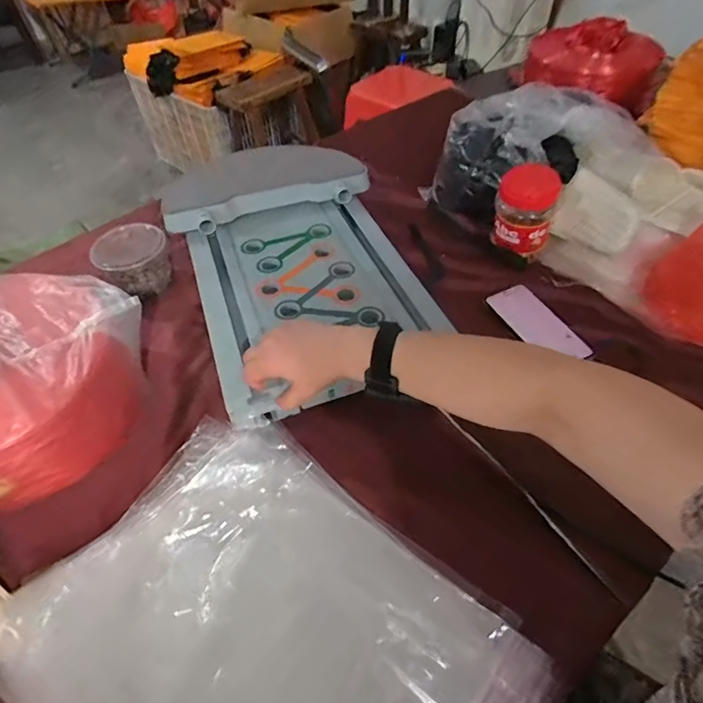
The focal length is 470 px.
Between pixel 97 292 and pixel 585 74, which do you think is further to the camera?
pixel 585 74

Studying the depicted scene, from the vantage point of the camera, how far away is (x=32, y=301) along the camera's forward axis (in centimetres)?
60.1

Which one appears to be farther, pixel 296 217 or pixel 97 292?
pixel 296 217

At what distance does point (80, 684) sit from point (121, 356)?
0.340 metres

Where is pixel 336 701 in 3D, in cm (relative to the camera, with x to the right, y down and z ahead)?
(-1.3, 30.3, 40.3)

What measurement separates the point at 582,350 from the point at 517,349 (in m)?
0.317

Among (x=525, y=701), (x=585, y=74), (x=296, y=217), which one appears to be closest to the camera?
(x=525, y=701)

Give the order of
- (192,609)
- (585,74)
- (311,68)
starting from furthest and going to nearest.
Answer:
(311,68) → (585,74) → (192,609)

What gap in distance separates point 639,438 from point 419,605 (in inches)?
9.70

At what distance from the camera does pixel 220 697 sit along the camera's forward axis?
403mm

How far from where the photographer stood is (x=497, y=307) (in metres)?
0.725

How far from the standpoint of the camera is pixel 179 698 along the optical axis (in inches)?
15.73

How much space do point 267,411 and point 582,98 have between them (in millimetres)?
855

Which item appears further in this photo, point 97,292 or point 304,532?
point 97,292

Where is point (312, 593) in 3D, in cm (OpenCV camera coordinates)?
(-3.8, 23.4, 44.9)

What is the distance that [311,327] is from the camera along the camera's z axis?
0.488m

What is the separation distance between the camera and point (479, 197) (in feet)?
2.848

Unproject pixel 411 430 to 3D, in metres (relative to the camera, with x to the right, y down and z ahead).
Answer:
(0.073, 0.098, 0.575)

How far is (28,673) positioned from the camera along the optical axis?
0.381 metres

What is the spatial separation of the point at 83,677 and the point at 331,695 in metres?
0.211

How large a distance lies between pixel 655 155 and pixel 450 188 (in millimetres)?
364

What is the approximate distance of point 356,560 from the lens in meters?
0.462

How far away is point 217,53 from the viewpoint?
90.23 inches
